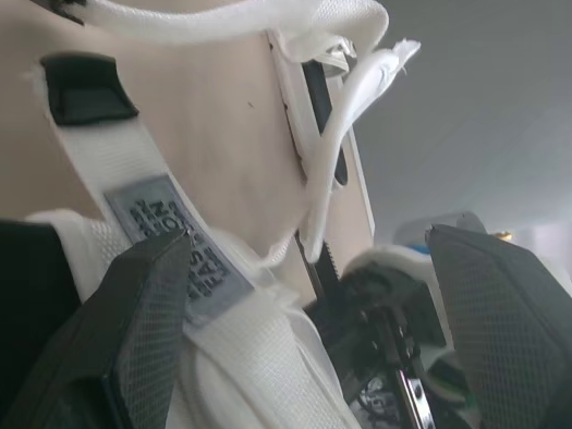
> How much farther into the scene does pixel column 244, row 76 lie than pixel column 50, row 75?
about 191 millimeters
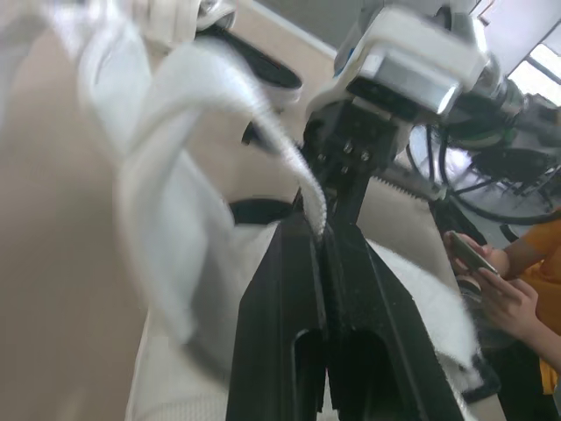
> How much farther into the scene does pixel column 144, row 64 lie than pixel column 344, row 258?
about 42 millimeters
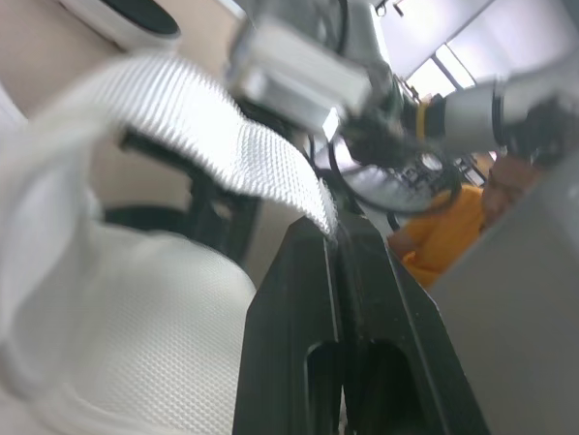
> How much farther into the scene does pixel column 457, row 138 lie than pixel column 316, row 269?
about 298 millimeters
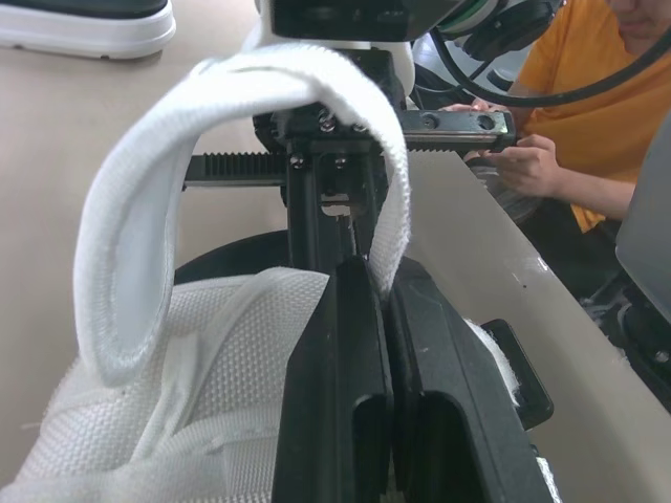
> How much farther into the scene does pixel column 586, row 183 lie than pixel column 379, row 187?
about 647 millimeters
